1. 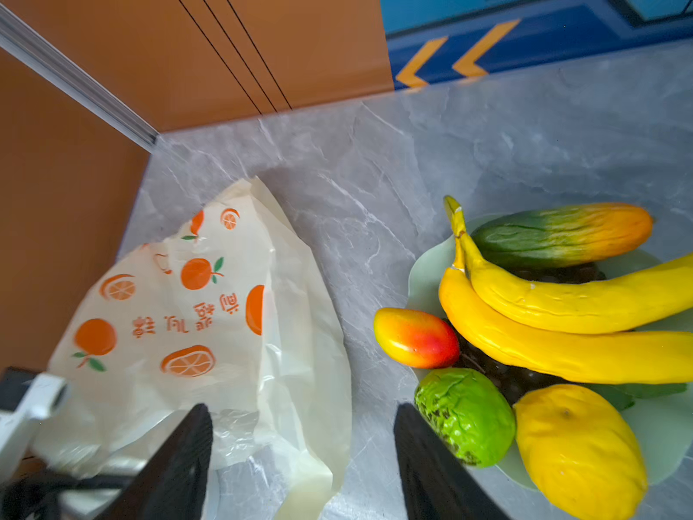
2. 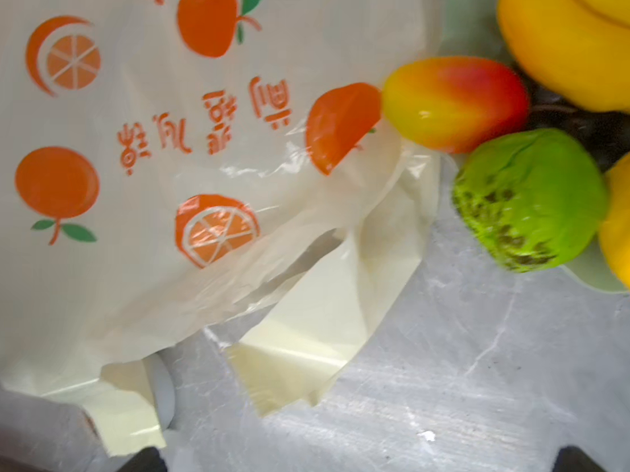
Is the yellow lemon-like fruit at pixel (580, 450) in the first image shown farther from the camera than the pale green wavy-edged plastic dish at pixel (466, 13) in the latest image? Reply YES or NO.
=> NO.
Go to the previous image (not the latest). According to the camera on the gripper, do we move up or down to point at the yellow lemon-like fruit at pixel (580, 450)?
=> Down.
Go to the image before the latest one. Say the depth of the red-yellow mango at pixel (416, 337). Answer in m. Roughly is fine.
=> Approx. 0.27 meters.
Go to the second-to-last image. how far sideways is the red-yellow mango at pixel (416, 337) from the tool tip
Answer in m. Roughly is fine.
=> 0.10 meters to the right.
